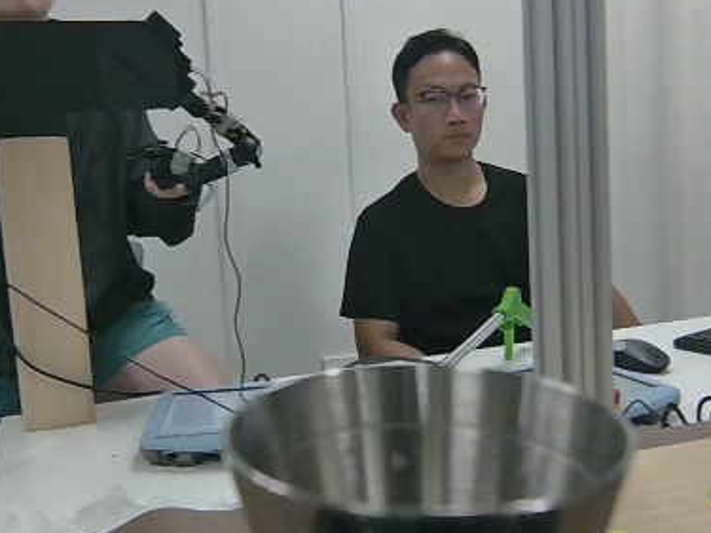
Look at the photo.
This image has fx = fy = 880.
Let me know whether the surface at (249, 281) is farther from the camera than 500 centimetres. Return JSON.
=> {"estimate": false}
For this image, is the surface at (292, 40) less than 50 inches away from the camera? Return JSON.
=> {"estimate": false}
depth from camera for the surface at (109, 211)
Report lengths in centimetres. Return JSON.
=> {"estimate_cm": 155.5}
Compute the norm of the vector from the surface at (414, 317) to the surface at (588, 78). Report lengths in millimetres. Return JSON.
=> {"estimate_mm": 1146}
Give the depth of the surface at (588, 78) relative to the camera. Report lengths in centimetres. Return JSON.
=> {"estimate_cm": 70.5}
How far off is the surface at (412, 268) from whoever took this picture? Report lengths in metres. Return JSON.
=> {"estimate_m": 1.809}
